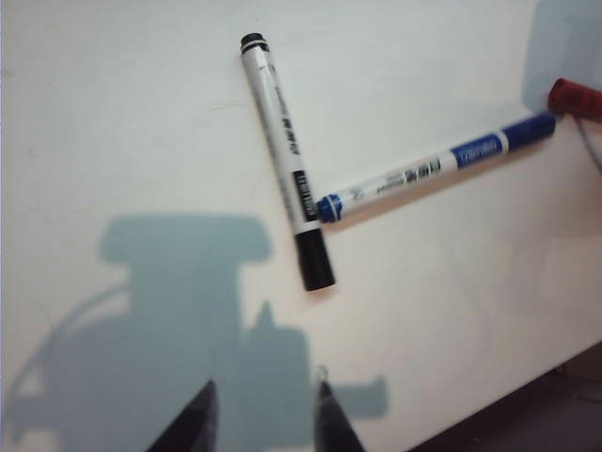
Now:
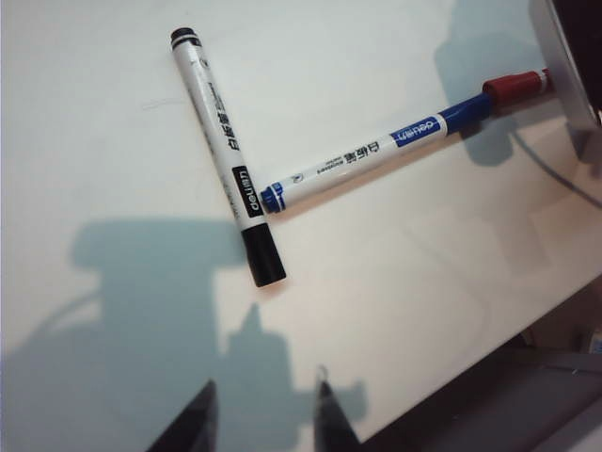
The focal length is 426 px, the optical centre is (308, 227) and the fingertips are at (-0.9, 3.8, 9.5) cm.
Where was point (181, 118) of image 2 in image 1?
[244, 120]
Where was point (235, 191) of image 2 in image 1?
[292, 195]
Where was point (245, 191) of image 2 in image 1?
[301, 196]
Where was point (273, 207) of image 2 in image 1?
[328, 217]
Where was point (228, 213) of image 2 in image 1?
[282, 215]
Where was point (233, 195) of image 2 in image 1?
[290, 199]
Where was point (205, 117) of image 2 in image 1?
[269, 121]
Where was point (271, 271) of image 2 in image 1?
[321, 277]
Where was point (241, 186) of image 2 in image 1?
[298, 191]
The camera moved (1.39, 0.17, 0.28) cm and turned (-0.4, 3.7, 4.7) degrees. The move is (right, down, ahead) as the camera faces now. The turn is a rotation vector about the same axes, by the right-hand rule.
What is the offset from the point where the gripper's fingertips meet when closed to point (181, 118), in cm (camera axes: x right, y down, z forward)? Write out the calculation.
In image 1: (244, 120)
Lens distortion: small
Corrected for the turn = (244, 120) rotated by (0.4, -3.7, -4.7) degrees = (207, 122)
Disparity in x = 207 − 181 = 26 px
Pixels from centre = 207 − 308 = -101 px
Depth = (focal length × move right − pixels from centre × move ahead) / disparity = (426 × 1.39 − (-101) × 0.28) / 26 = (592.14 − (-28.28)) / 26 = 620.42 / 26 = 23.9 cm
Right of the camera = (x − centre x) × depth / focal length = (181 − 308) × 23.9 / 426 = -7.1 cm
Down from the camera = (y − centre y) × depth / focal length = (118 − 227) × 23.9 / 426 = -6.1 cm
From the fingertips = (right, down, depth) − fingertips = (-7.1, -6.1, 23.9) − (-0.9, 3.8, 9.5) = (-6.2, -9.9, 14.4) cm
Between the fingers? no
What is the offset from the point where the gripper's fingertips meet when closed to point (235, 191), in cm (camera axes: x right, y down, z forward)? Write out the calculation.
In image 1: (292, 195)
Lens distortion: small
Corrected for the turn = (292, 195) rotated by (0.4, -3.7, -4.7) degrees = (262, 194)
Disparity in x = 262 − 235 = 27 px
Pixels from centre = 262 − 308 = -46 px
Depth = (focal length × move right − pixels from centre × move ahead) / disparity = (426 × 1.39 − (-46) × 0.28) / 27 = (592.14 − (-12.88)) / 27 = 605.02 / 27 = 22.4 cm
Right of the camera = (x − centre x) × depth / focal length = (235 − 308) × 22.4 / 426 = -3.8 cm
Down from the camera = (y − centre y) × depth / focal length = (191 − 227) × 22.4 / 426 = -1.9 cm
From the fingertips = (right, down, depth) − fingertips = (-3.8, -1.9, 22.4) − (-0.9, 3.8, 9.5) = (-2.9, -5.7, 12.9) cm
Between the fingers? no
